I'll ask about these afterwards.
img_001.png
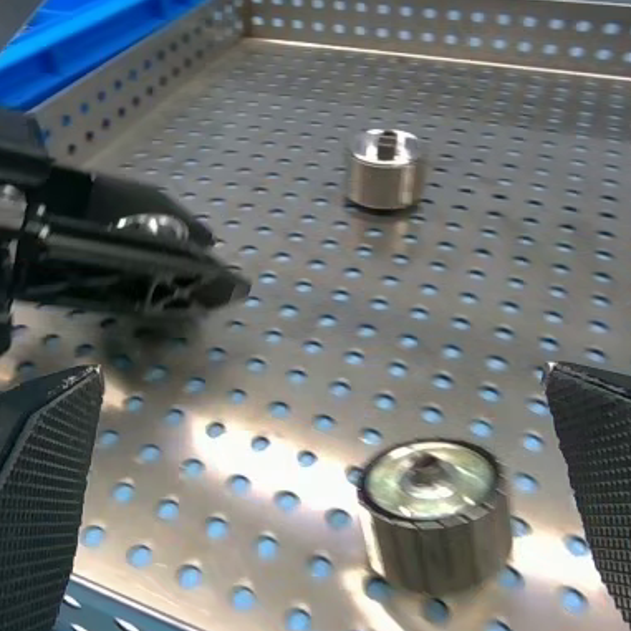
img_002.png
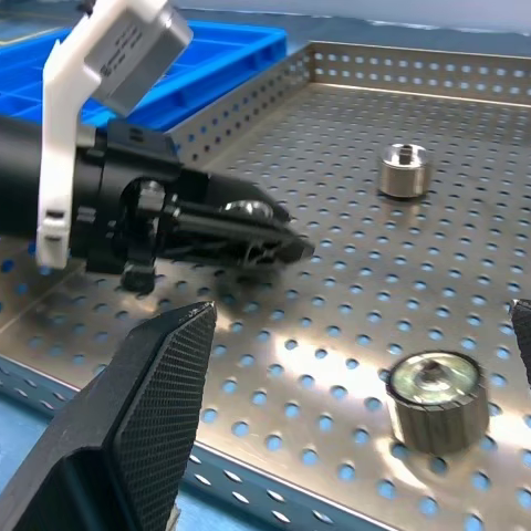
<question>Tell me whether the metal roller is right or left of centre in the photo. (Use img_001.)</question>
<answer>right</answer>
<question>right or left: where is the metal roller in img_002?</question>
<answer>right</answer>
